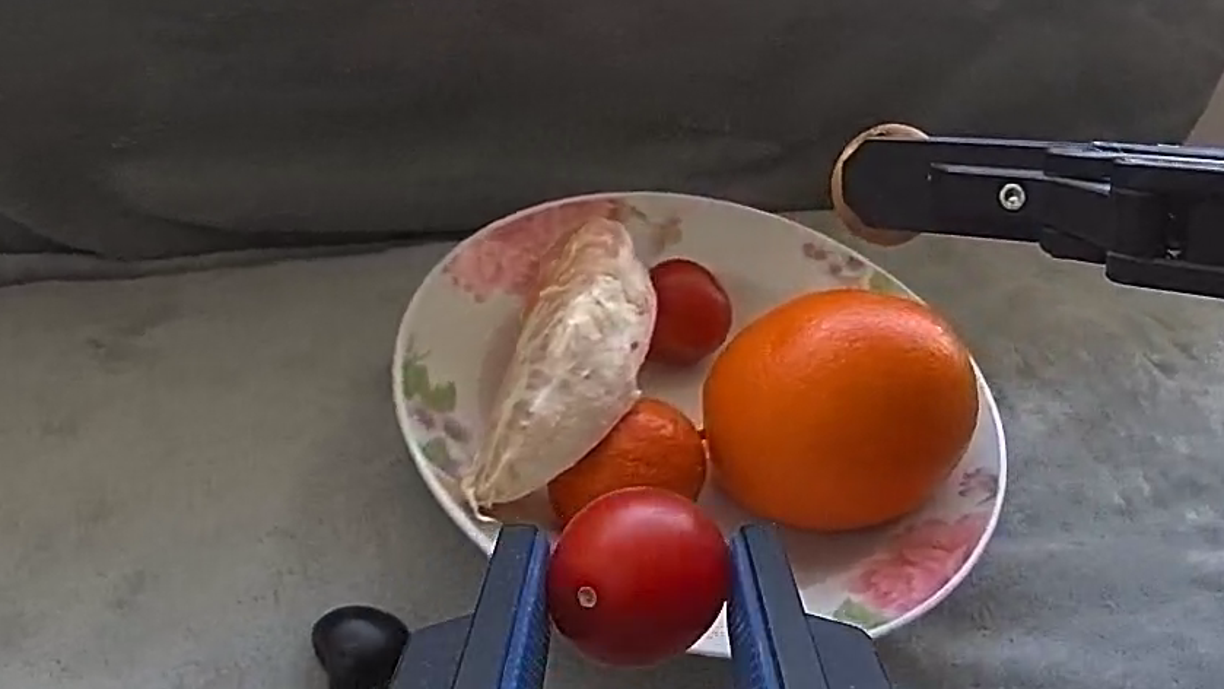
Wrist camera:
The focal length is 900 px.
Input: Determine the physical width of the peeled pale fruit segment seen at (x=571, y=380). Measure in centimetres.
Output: 3.1cm
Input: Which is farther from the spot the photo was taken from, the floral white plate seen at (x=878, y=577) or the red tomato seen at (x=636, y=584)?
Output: the floral white plate
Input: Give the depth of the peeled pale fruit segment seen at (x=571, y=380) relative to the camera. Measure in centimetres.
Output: 20.5cm
